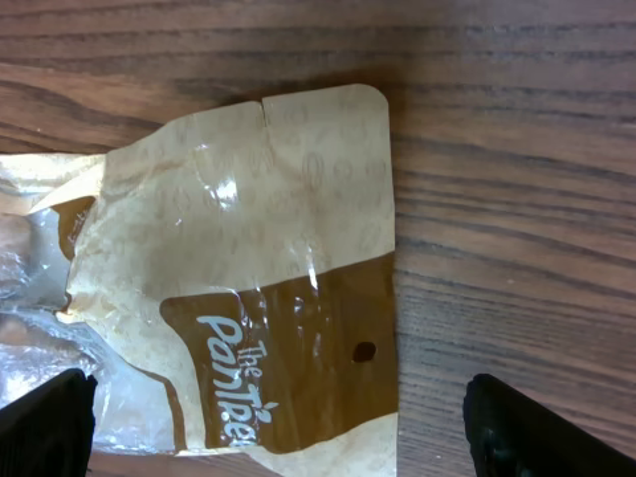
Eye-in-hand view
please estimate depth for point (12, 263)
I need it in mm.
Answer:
139 mm
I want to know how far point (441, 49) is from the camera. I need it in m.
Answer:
0.113 m
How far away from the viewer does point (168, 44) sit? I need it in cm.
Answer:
12.4 cm
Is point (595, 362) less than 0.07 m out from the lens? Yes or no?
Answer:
no
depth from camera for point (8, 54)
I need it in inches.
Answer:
5.3 in
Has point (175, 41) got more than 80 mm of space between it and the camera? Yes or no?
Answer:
yes
